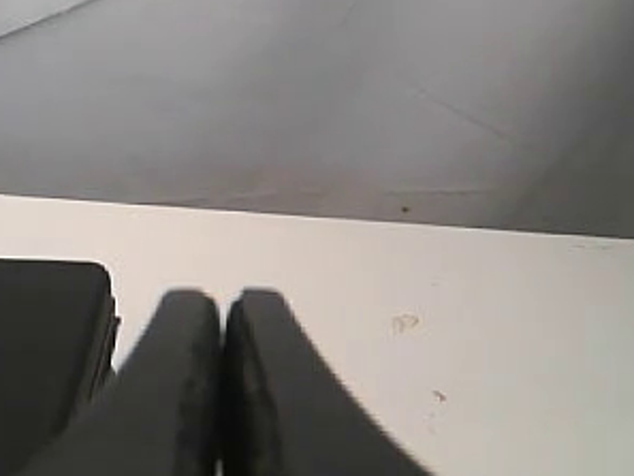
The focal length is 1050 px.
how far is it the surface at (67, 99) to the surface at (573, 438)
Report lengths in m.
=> approx 0.564 m
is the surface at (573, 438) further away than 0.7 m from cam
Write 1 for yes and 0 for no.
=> 0
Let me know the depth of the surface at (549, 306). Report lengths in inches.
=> Looks like 24.7 in.
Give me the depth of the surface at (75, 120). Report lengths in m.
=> 0.929 m.
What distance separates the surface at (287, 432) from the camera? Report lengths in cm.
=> Depth: 8.6 cm.
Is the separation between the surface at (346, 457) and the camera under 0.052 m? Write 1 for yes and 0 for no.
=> 0
